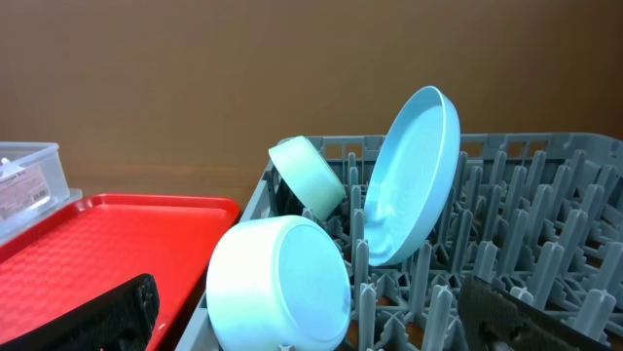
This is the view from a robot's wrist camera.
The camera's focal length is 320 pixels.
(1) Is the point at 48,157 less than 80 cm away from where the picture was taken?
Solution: Yes.
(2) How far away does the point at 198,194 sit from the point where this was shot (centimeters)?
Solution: 56.6 cm.
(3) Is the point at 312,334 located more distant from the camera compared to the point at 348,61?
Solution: No.
